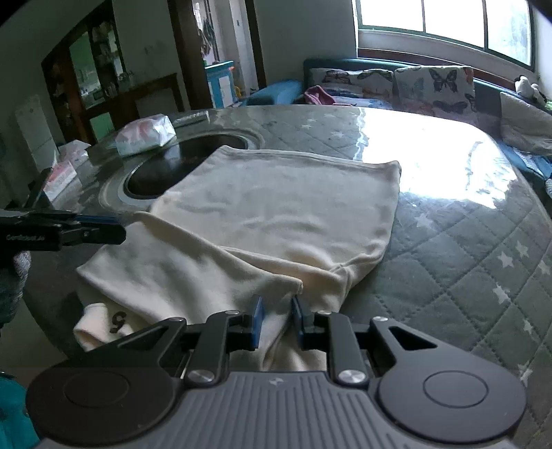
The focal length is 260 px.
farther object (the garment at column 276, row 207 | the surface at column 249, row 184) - the surface at column 249, row 184
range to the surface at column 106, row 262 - 213 millimeters
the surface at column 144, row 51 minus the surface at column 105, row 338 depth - 1832 millimeters
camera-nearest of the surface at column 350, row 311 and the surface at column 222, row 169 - the surface at column 350, row 311
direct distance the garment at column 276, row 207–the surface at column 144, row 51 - 3067 millimeters
